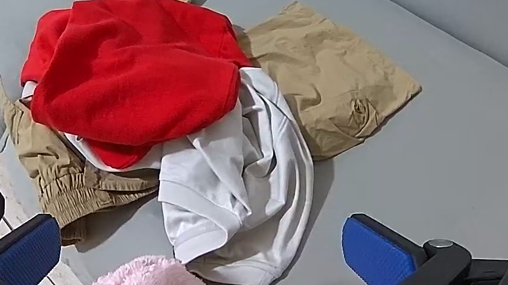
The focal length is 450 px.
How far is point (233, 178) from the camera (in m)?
0.42
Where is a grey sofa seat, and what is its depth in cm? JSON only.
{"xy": [485, 162], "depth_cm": 47.9}
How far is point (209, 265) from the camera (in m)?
0.40
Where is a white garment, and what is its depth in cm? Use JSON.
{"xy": [233, 182], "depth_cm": 41.9}
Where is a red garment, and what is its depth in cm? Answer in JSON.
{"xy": [130, 73], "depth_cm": 43.3}
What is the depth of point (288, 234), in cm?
42.3
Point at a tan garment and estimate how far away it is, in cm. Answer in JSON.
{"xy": [341, 87], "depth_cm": 53.0}
